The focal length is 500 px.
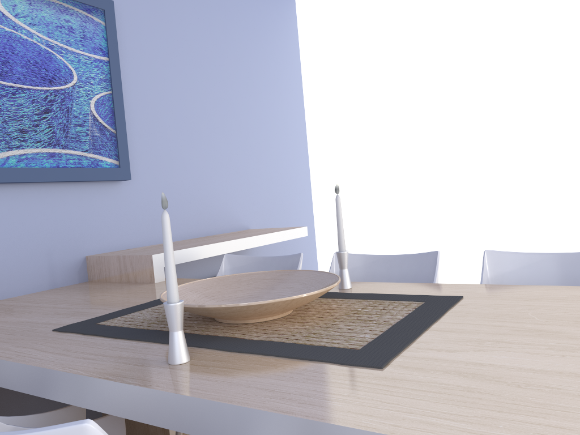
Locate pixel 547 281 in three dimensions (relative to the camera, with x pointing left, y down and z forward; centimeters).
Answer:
(-86, 22, 168)

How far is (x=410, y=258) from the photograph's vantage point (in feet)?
6.37

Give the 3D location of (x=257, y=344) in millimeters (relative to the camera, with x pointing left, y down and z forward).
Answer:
(69, 275, 1091)

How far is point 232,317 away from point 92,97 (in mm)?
1629

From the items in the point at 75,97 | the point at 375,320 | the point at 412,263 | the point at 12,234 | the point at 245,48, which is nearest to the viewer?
the point at 375,320

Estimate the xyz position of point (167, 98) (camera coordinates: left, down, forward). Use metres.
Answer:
(0.70, -0.68, 2.90)

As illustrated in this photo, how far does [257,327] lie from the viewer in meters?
1.24

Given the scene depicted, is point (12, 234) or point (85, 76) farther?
point (85, 76)

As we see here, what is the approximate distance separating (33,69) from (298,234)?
169 centimetres

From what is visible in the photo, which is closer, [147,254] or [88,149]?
[147,254]

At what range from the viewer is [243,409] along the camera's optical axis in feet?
2.54

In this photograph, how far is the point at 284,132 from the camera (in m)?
3.91

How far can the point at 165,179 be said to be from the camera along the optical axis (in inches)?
112

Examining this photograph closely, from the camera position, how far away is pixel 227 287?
156cm

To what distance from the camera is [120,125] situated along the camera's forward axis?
252 centimetres

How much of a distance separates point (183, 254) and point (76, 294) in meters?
0.49

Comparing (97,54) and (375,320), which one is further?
(97,54)

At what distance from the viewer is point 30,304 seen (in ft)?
6.19

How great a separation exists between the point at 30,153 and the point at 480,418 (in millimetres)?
2056

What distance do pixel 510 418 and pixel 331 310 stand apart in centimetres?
72

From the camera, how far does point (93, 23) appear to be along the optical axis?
2.42 meters

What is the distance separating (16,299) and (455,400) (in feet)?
6.17

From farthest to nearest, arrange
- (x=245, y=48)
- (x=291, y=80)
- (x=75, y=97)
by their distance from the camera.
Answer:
(x=291, y=80) → (x=245, y=48) → (x=75, y=97)
